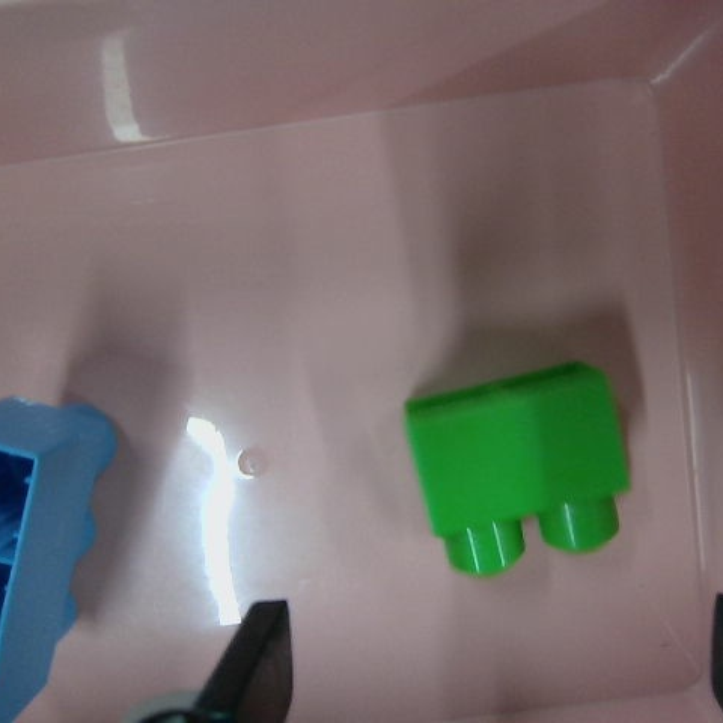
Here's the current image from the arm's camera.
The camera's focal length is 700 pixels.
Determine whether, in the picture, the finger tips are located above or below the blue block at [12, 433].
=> Below
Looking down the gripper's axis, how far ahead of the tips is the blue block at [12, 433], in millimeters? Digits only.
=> 43
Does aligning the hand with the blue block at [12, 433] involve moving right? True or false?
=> False
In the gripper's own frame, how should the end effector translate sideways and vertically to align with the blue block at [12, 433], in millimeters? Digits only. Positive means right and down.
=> [-136, -32]
